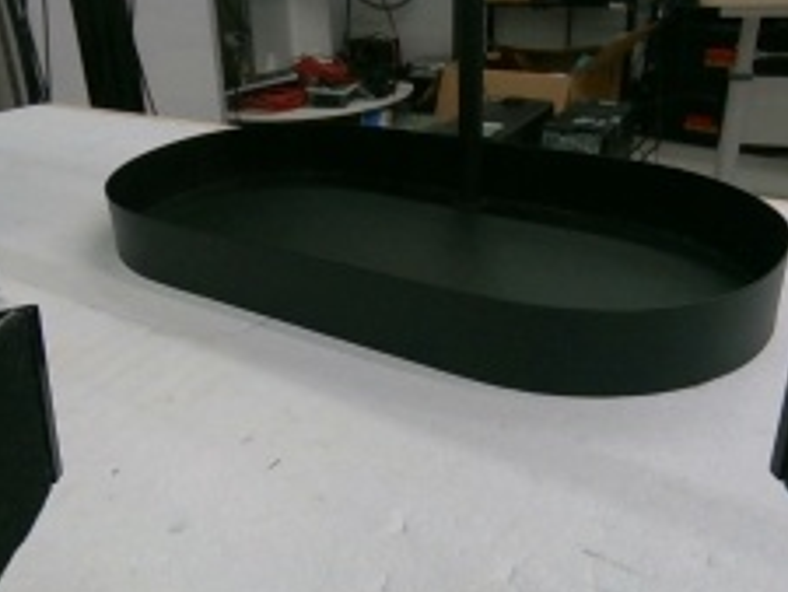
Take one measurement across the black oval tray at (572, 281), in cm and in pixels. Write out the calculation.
Real size ≈ 24.4 cm
Edges: (114, 212), (776, 303)
Size in pixels = √((776 - 114)² + (303 - 212)²) = 668 px
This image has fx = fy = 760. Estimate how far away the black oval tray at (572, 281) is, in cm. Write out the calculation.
Distance from the camera = focal length × real size / size in pixels = 760 × 24.4 / 668 = 27.8 cm
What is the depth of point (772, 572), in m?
0.164
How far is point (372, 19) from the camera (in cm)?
328.2
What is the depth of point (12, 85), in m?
2.130
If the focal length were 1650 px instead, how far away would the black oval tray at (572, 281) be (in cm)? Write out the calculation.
Distance from the camera = focal length × real size / size in pixels = 1650 × 24.4 / 668 = 60.3 cm
